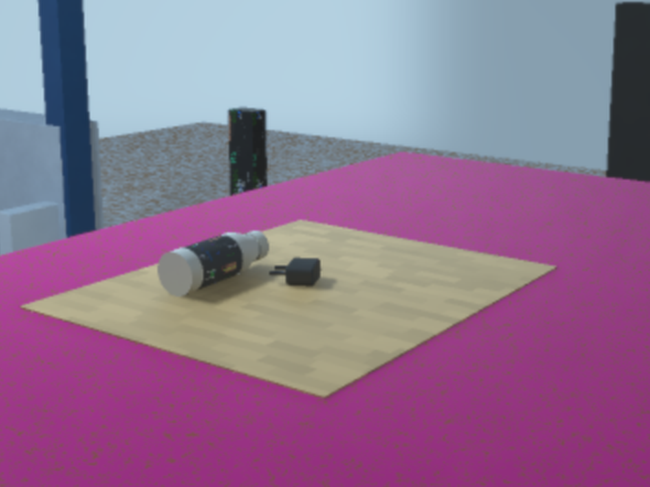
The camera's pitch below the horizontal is 15 degrees.
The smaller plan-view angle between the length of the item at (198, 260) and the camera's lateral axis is 55 degrees.
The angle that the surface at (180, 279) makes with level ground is 90 degrees.
